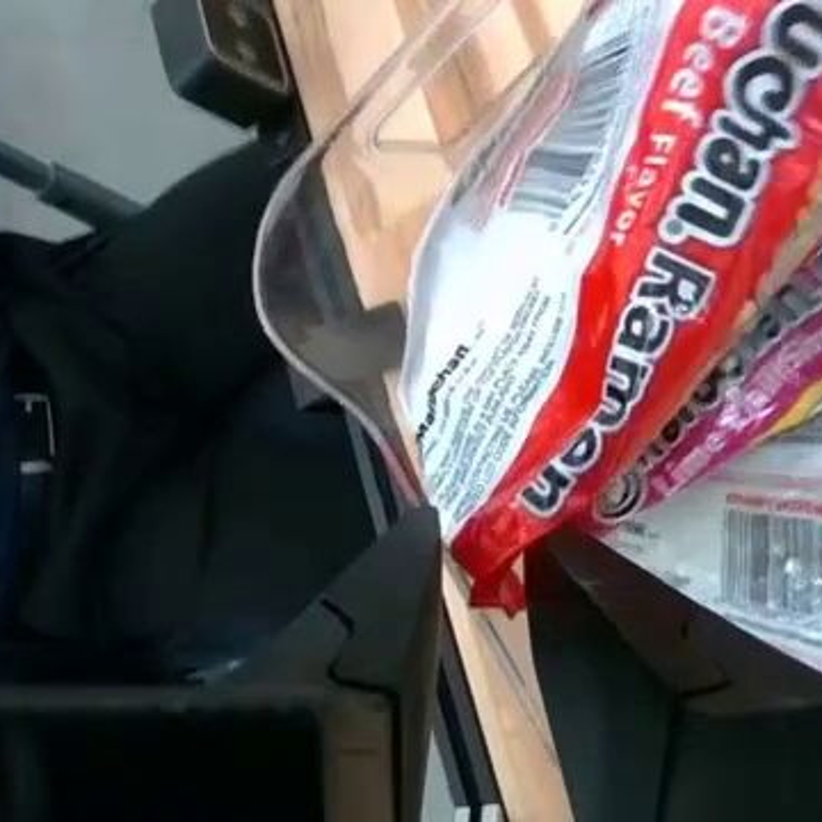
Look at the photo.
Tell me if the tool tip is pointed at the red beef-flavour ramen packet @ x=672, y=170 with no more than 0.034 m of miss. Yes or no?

No.

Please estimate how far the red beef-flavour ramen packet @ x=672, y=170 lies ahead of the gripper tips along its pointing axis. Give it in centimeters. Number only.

0.7

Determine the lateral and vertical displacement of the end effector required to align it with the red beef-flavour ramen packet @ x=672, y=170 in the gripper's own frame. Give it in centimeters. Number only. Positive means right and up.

[2.3, 5.2]

